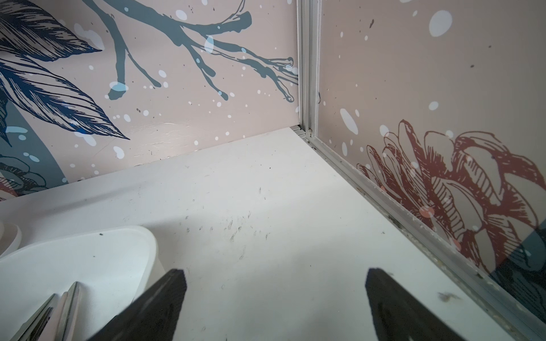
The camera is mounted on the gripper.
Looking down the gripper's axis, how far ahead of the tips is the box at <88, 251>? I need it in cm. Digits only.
9.0

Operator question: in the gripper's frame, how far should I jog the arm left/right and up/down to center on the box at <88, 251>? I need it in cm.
20.9 left; 8.6 down

